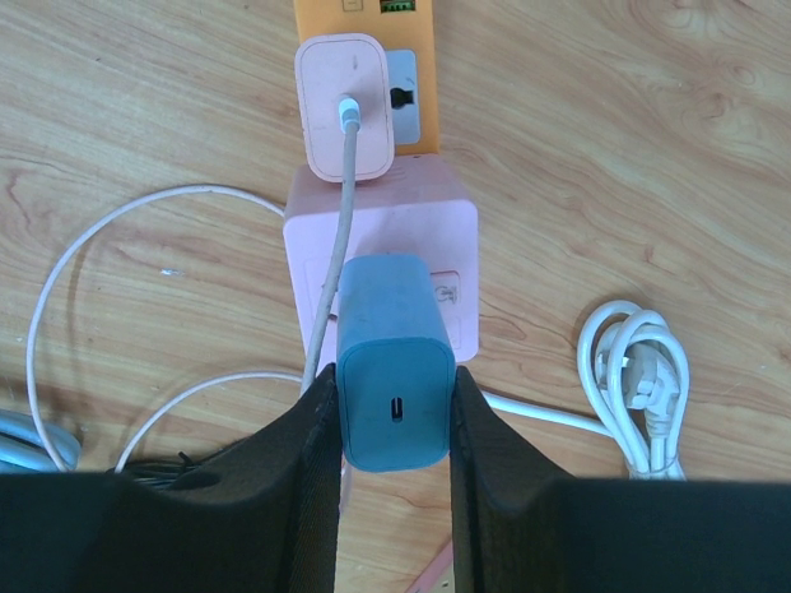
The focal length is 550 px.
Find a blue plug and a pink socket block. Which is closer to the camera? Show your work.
Blue plug: at (395, 353), depth ≈ 12.5 cm
Pink socket block: at (414, 213), depth ≈ 16.5 cm
Depths: 12.5 < 16.5
Closer: blue plug
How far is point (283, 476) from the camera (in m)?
0.075
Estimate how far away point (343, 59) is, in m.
0.156
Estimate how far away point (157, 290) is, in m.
0.255
